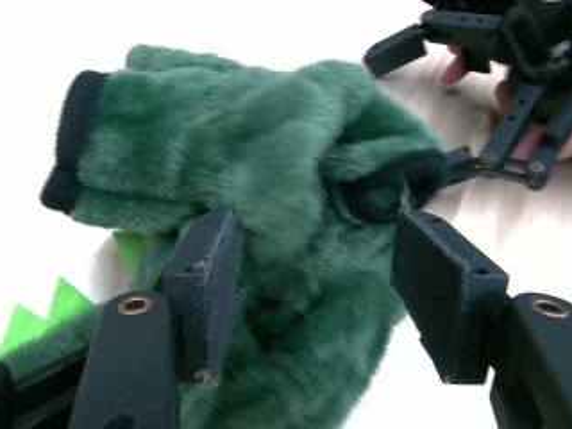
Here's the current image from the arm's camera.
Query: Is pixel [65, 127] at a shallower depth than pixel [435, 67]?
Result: Yes.
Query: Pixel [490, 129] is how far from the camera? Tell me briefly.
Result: It's 0.288 m away.
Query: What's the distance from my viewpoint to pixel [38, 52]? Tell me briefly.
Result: It's roughly 0.221 m from the lens.
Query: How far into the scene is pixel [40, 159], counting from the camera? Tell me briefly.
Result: It's 0.191 m away.
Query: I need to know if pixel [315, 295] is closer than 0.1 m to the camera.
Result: No.
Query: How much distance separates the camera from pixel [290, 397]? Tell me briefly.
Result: 0.132 m or so.
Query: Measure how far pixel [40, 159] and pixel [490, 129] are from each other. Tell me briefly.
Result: About 0.293 m, straight-line.
